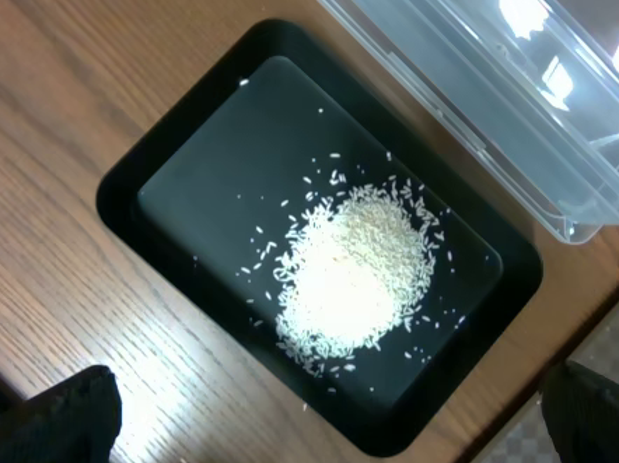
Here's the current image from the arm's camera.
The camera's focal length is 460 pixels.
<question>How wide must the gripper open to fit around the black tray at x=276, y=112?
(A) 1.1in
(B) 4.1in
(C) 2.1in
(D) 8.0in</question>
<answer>D</answer>
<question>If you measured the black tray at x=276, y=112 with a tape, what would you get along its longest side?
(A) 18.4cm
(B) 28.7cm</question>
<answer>B</answer>
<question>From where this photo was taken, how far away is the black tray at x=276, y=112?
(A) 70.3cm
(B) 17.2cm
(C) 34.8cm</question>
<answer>C</answer>
